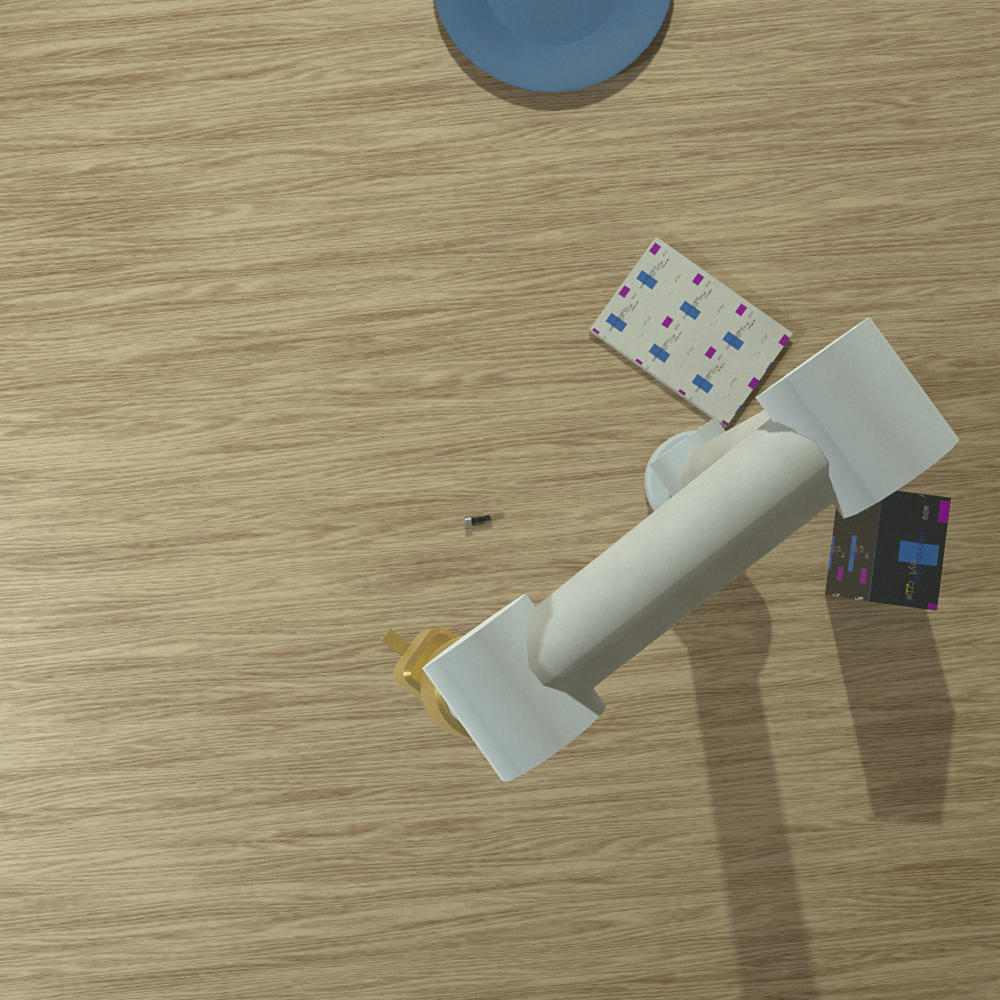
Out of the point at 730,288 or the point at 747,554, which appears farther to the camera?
the point at 730,288

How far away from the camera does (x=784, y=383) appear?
77.9 cm

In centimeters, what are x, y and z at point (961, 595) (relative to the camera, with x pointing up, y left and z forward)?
(-10.0, -48.5, 146.2)

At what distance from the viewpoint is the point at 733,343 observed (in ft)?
4.802

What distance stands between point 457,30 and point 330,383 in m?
0.397

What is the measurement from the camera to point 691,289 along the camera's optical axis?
1466 mm

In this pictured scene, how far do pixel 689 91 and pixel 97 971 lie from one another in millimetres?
1121

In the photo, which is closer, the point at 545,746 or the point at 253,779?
the point at 545,746

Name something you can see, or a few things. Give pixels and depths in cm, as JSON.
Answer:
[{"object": "book", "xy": [690, 332], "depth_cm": 146.5}]

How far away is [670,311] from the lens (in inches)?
57.70

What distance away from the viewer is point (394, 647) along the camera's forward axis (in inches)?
40.50

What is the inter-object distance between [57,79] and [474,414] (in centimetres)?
57.5

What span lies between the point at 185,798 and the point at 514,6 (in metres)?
0.909

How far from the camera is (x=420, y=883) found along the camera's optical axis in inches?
57.45

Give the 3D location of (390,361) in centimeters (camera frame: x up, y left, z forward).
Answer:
(14.7, 11.6, 147.7)

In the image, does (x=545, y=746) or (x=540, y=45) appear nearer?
(x=545, y=746)

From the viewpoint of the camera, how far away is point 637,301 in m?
1.466

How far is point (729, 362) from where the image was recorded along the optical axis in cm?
146.3
